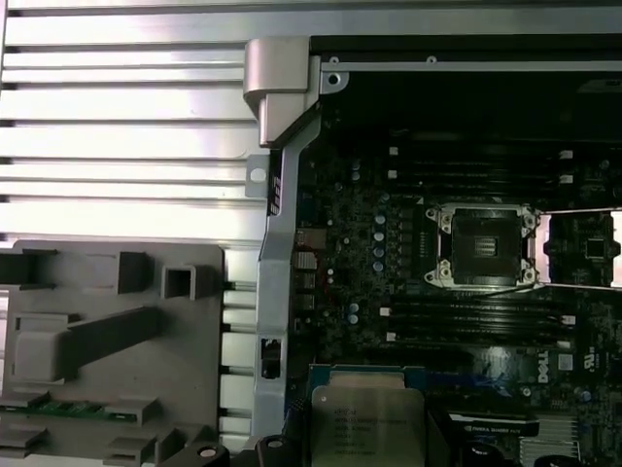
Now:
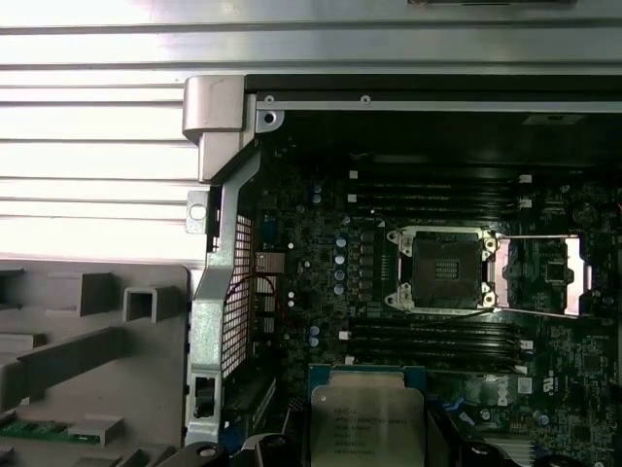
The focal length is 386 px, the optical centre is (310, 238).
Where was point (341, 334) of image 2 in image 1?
[382, 310]
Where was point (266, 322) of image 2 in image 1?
[306, 299]
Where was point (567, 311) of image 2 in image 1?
[613, 284]
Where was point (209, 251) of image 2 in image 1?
[269, 215]
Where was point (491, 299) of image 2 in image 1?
[531, 275]
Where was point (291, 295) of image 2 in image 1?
[330, 272]
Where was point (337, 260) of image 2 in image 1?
[376, 237]
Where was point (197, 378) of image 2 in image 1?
[263, 340]
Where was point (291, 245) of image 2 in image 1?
[330, 222]
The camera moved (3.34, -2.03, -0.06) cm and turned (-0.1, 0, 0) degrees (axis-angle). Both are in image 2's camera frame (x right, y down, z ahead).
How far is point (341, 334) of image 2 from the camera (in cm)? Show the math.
Same point in image 1: (382, 310)
Lens distortion: small
Without the rotation = (382, 310) rotated by (0.1, 0, 0) degrees = (382, 309)
Disparity in x = 382 − 341 = 41 px
Pixels from centre = 382 − 310 = 72 px
Depth = (focal length × move right − pixels from centre × move ahead) ÷ disparity = (386 × 3.34 − 72 × (-0.06)) ÷ 41 = (1289.24 − (-4.32)) ÷ 41 = 1293.56 ÷ 41 = 31.6 cm
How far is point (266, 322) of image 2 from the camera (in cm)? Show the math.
Same point in image 1: (306, 299)
Lens distortion: small
Without the rotation = (306, 299) rotated by (0.1, 0, 0) degrees = (306, 298)
Disparity in x = 306 − 266 = 40 px
Pixels from centre = 306 − 310 = -4 px
Depth = (focal length × move right − pixels from centre × move ahead) ÷ disparity = (386 × 3.34 − (-4) × (-0.06)) ÷ 40 = (1289.24 − 0.24) ÷ 40 = 1289 ÷ 40 = 32.2 cm
